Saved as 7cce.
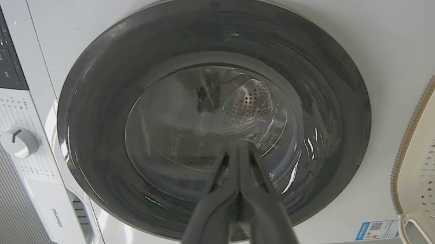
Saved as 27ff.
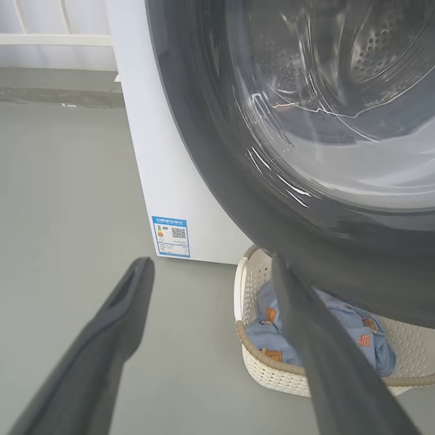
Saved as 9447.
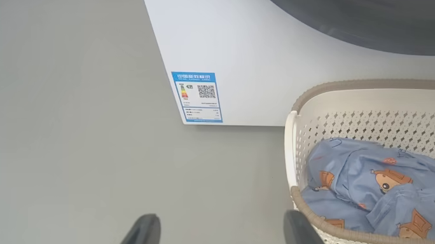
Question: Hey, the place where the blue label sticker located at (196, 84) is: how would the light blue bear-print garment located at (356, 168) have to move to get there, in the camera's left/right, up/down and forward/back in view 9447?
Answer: Left by 20.8 cm; up by 12.1 cm; forward by 5.9 cm.

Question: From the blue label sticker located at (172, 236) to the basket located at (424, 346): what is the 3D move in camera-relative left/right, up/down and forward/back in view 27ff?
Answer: Right by 36.9 cm; down by 13.8 cm; back by 15.0 cm.

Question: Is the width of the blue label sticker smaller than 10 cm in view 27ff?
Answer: Yes.

